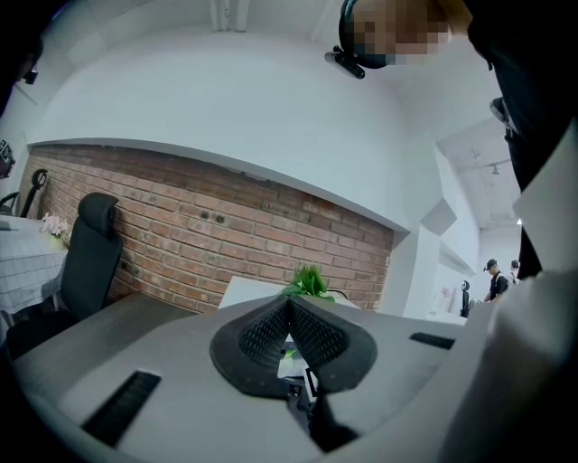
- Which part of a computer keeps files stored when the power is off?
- The storage drive, such as an SSD.
- Distance of the point at <175, 257> from the lens, in meters? Tell me briefly.
- Somewhere near 0.490 m.
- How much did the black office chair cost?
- I can't tell the chair's price from the photo.
- Is the potted plant at <309, 280> nearer to the camera than the point at <182, 184>, or the other way round? Tell me briefly.
- Should be the potted plant at <309, 280>.
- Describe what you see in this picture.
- This is a wide-angle view of a bright indoor room with white walls and a section of exposed brick. A dark gripper points over a pale table towards some green leaves, and a black office chair stands on the left. A person with a blurred face leans in at the top right, and more people are visible in the background on the right.
- What depth would a depth sensor at the camera report for the point at <339, 155>, in meters? Tell me briefly.
- It's roughly 0.567 m from the lens.
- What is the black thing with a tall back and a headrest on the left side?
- It is an office chair.
